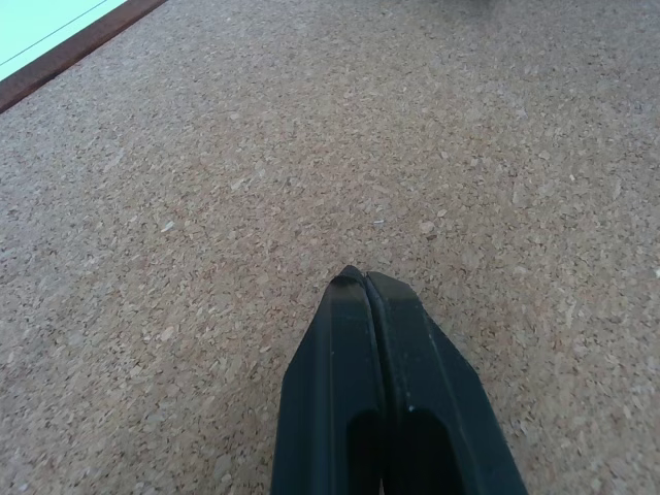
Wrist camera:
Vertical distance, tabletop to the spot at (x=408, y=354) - 3.1 centimetres
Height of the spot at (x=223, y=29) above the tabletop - 0.0 centimetres
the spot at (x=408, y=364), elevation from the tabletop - 3.2 centimetres
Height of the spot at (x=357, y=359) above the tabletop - 3.2 centimetres
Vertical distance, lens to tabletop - 9.6 centimetres
